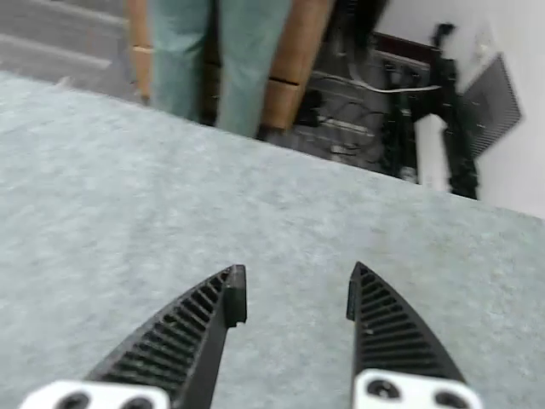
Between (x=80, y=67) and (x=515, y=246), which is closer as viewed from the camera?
(x=515, y=246)

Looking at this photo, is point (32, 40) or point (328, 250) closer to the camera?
point (328, 250)

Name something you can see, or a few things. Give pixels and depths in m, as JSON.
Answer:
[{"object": "white wall", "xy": [519, 128], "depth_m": 1.048}, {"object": "black rack", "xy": [392, 128], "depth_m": 1.403}]

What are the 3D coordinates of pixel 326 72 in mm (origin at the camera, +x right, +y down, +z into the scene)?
(244, -498, 1498)

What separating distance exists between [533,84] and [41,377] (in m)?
1.231

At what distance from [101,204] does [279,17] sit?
630mm

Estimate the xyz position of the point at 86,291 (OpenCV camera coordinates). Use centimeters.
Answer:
(-14.3, 7.3, 31.6)

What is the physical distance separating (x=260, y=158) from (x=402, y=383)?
1.112 ft

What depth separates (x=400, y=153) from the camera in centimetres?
133.0

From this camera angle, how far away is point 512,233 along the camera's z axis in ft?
1.376

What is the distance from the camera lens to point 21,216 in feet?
1.095

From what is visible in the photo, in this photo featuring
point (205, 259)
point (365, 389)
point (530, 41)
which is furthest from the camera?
point (530, 41)

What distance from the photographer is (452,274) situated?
384 millimetres

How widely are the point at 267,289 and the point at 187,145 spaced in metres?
0.165

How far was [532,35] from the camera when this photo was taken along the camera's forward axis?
1.060m

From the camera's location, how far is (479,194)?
3.781ft

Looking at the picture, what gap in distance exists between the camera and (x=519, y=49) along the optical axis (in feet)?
3.616

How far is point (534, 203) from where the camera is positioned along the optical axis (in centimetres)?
95.1
